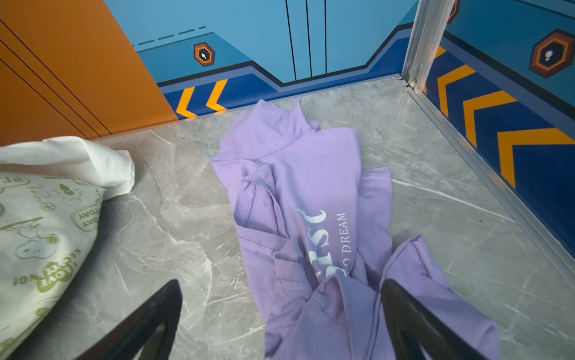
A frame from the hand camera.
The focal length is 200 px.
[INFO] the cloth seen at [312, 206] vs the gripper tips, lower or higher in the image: higher
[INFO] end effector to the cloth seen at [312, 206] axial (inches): 6.5
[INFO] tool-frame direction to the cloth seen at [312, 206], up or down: down
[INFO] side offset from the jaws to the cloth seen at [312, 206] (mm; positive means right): +46
